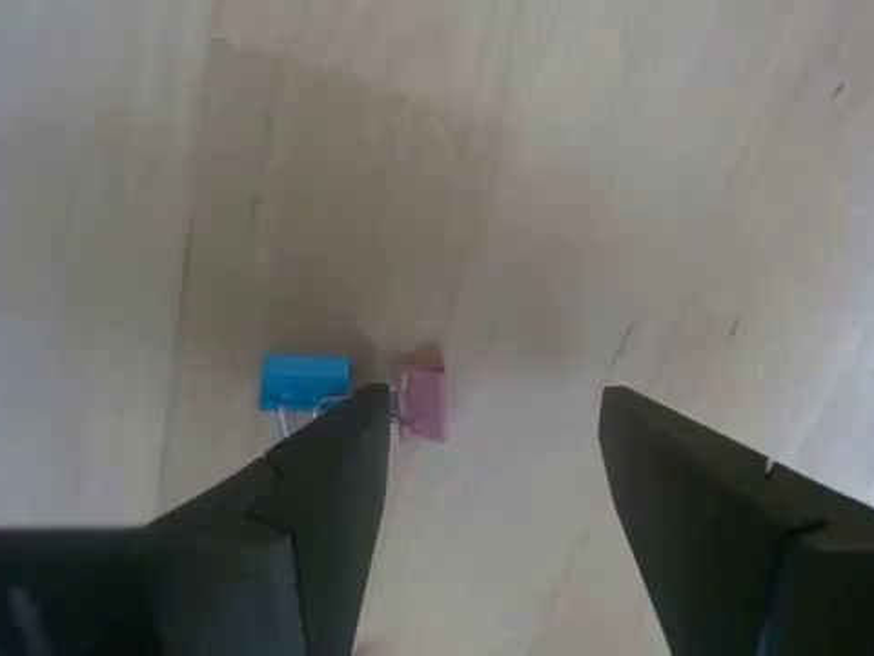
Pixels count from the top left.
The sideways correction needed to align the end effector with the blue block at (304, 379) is 35 millimeters left.
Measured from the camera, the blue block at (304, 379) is 102 millimeters away.
